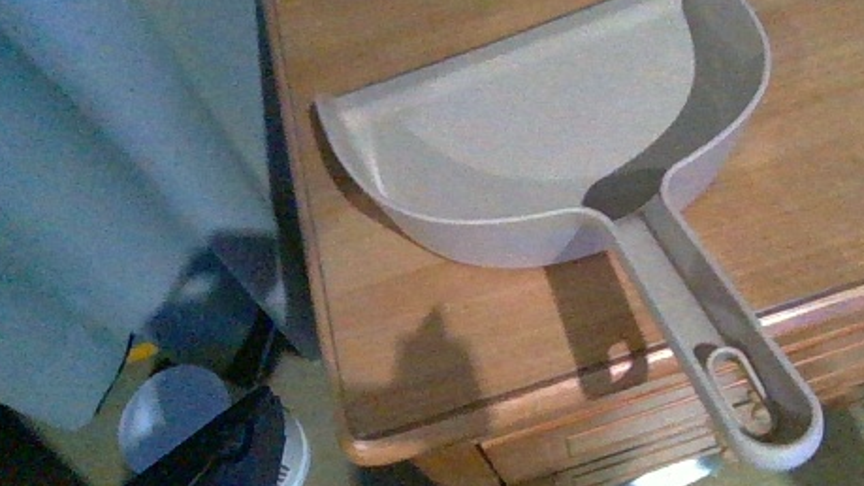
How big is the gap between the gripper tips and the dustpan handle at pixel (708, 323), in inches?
I estimate 7.4 inches.

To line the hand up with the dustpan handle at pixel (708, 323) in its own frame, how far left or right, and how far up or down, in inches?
Shift 2.5 inches right and 3.5 inches down.

